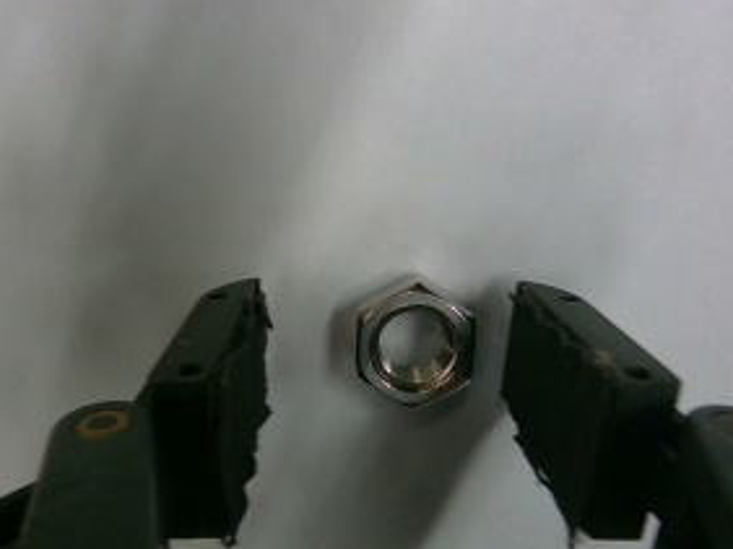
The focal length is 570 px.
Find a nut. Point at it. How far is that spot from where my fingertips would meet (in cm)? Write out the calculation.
Where the fingertips would meet: pixel (383, 345), depth ≈ 11.4 cm
Nut: pixel (417, 381), depth ≈ 10.7 cm
Ahead = object depth - fingertip depth = 10.7 - 11.4 = -0.7 cm
Right of the fingertips ≈ 0.6 cm
Down from the fingertips ≈ 0.7 cm
Total distance = sqrt(ahead^2 + right^2 + down^2) = sqrt((-0.7)^2 + 0.6^2 + 0.7^2) = 1.2 cm
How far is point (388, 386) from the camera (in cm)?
10.5
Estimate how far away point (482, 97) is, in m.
0.102
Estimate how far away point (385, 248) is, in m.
0.108
